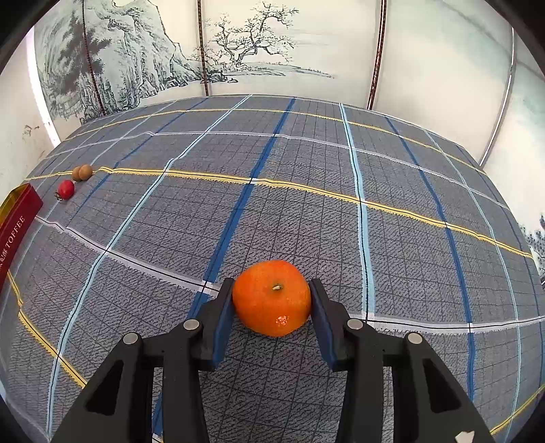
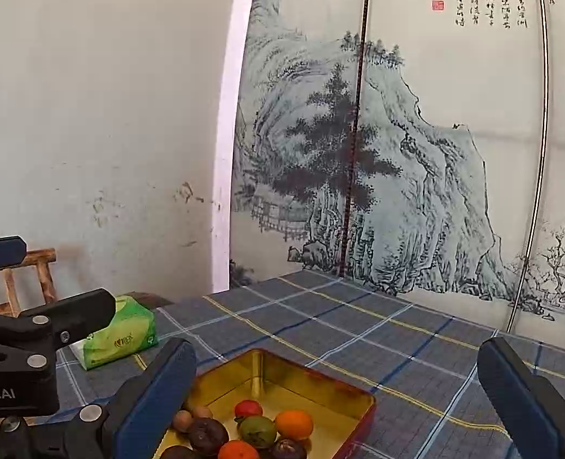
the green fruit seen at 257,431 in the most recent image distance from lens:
292 mm
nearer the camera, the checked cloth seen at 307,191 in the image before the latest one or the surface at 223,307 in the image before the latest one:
the surface at 223,307 in the image before the latest one
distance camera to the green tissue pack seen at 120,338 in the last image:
427 mm
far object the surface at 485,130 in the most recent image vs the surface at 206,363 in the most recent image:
the surface at 485,130 in the most recent image
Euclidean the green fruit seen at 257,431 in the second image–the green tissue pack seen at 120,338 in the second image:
253 mm
